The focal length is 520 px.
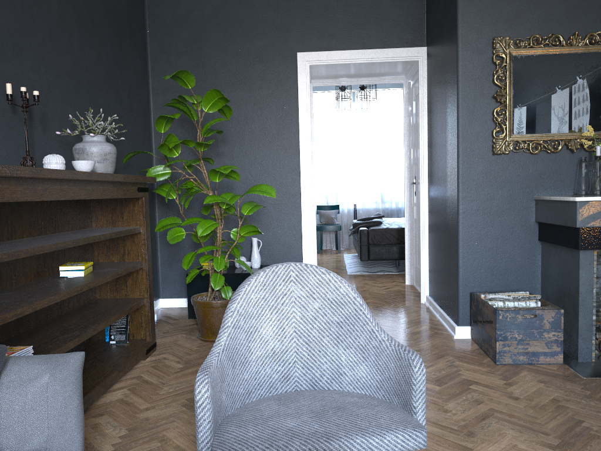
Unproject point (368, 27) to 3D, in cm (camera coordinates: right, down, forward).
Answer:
(60, -182, 460)

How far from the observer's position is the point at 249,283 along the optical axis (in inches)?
64.1

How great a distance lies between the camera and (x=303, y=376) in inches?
66.4

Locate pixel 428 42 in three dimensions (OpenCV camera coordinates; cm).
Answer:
(110, -164, 446)

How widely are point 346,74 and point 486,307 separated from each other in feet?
10.0

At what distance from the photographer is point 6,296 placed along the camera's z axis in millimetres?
2327

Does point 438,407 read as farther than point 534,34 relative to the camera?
No

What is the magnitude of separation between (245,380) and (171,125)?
364cm

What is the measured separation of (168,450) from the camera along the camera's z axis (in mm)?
2145

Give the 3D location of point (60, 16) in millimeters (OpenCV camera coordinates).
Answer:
(-1473, -1337, 3198)

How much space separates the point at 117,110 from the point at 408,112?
299 cm

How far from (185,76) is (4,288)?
6.08ft

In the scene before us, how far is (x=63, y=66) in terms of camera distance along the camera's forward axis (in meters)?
3.22

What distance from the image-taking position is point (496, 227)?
3562 mm

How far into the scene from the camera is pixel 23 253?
82.2 inches

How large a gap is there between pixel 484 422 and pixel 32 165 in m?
2.46

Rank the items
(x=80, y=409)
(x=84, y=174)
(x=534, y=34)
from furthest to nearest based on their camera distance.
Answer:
1. (x=534, y=34)
2. (x=84, y=174)
3. (x=80, y=409)

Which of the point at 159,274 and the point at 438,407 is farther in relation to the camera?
the point at 159,274

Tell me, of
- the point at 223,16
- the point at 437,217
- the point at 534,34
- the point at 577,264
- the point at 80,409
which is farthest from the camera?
the point at 223,16

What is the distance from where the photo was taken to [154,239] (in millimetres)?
4803

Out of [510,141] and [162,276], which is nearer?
[510,141]

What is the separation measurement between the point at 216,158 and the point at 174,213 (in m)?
0.64

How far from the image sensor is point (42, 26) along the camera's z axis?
9.81 feet
